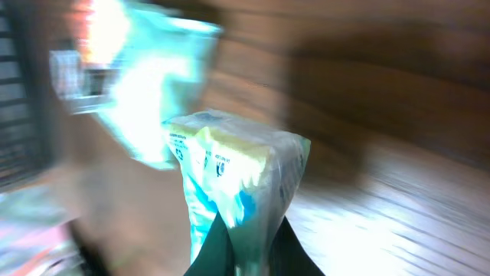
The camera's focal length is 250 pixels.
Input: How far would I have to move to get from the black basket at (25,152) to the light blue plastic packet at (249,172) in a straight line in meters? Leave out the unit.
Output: 0.570
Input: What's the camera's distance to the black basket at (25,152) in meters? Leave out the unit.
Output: 0.465
